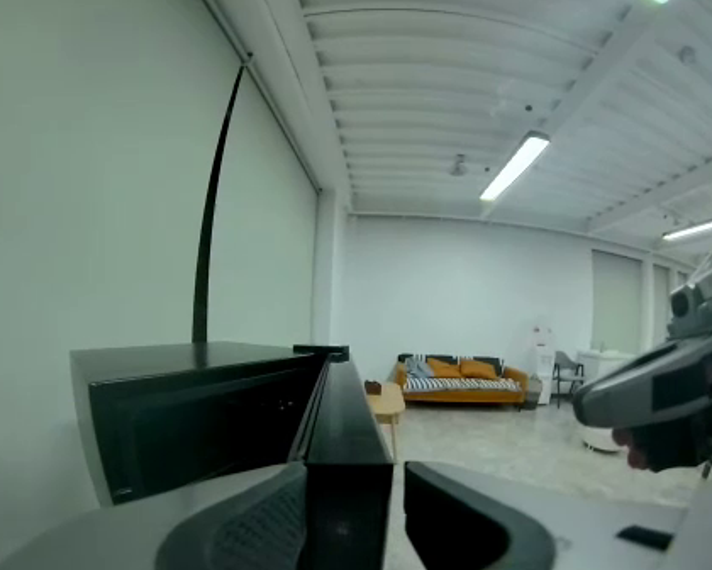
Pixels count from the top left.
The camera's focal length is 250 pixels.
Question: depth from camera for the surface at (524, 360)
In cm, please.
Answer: 353.7 centimetres

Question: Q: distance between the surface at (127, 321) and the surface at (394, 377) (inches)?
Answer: 139.3 inches

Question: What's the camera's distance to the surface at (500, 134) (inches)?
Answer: 88.7 inches

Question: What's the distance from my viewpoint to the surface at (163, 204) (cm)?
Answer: 84.8 centimetres

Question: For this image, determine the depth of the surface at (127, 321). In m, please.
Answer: 0.675 metres

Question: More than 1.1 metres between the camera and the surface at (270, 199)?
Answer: yes

